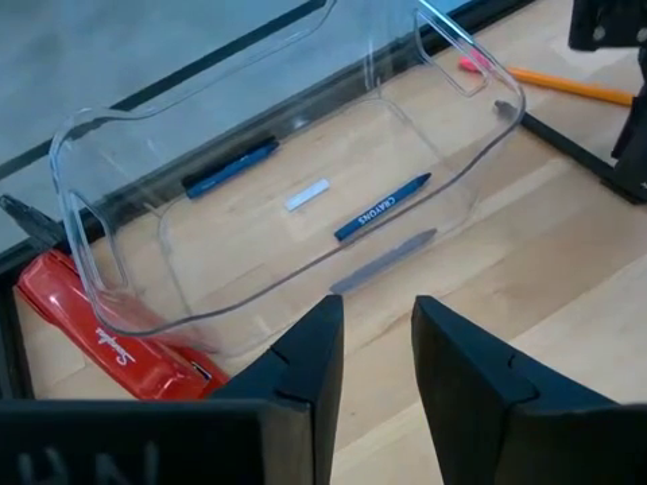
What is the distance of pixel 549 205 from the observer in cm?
31.5

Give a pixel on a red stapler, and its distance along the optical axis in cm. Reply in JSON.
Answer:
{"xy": [104, 342], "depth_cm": 26.0}

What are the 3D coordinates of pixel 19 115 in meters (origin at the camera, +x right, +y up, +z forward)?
(-1.193, 0.500, 1.740)

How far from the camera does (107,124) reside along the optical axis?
312mm

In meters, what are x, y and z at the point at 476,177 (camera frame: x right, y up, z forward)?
(0.119, 0.051, 0.336)

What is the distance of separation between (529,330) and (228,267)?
0.218 m

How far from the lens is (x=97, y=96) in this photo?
68.20 inches

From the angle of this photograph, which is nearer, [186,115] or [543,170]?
[543,170]

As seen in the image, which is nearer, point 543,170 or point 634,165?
point 634,165

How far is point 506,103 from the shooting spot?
36.0 centimetres

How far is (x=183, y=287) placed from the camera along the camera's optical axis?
0.335 meters

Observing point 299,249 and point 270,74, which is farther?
point 270,74

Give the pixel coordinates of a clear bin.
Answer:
(104, 291)

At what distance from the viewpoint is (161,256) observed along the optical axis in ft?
1.152

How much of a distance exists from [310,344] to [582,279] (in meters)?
0.274

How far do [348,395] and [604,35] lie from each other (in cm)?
24.9

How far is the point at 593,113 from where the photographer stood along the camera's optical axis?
0.345 meters

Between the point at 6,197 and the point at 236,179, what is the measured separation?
18.7cm

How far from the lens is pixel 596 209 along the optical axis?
308mm
